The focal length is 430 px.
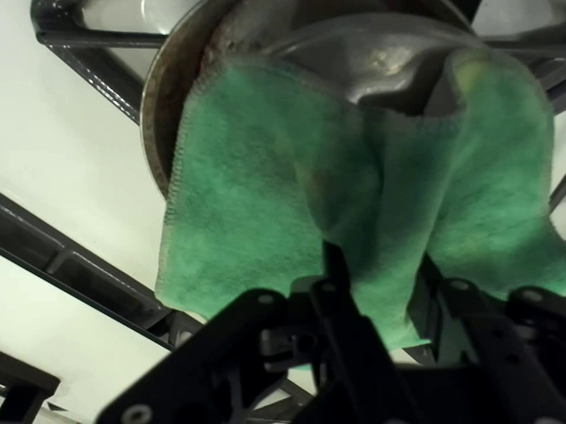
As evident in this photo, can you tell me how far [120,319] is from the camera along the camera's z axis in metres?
0.411

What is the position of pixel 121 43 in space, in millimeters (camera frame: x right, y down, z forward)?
(-93, -98, 254)

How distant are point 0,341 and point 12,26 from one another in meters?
0.324

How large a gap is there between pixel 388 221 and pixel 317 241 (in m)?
0.031

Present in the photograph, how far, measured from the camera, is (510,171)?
14.1cm

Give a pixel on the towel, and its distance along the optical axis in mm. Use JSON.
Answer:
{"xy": [234, 194], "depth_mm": 150}

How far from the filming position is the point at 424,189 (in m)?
0.129

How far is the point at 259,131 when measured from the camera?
13.8 centimetres

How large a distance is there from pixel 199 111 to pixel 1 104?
0.798ft

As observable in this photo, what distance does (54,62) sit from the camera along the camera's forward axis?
28.3 cm

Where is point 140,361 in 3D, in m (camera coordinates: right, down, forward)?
(-0.150, 0.159, 0.461)

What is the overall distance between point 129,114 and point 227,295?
0.580ft

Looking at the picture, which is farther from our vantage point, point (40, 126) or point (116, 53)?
point (40, 126)

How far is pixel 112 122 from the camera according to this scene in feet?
1.016

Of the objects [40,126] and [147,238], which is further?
[147,238]

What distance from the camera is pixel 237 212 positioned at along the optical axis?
0.153 metres

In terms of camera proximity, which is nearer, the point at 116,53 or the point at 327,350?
the point at 327,350

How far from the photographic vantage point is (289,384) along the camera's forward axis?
53.0cm
